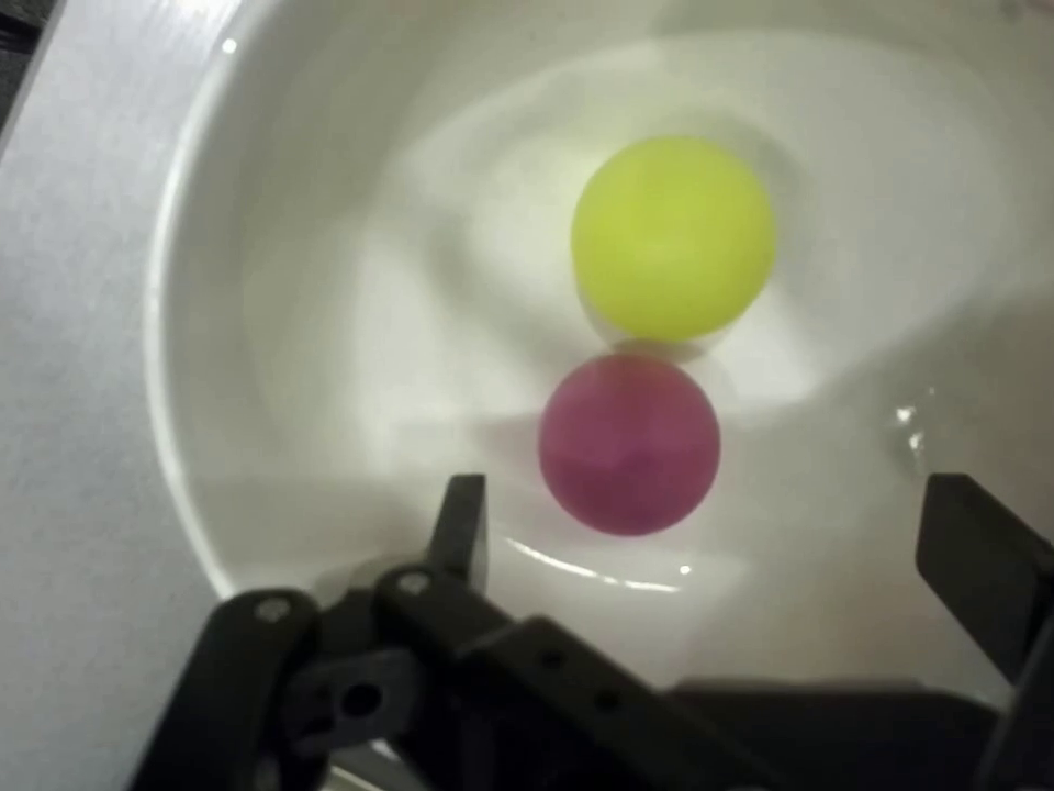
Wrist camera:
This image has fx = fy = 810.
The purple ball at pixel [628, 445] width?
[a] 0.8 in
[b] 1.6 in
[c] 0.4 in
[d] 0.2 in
[b] 1.6 in
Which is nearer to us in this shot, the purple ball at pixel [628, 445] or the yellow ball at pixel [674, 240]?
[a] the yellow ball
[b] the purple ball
[a] the yellow ball
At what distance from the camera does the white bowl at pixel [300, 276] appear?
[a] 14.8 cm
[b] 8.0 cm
[a] 14.8 cm
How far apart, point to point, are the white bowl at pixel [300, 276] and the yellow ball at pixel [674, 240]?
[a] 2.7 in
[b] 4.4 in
[a] 2.7 in
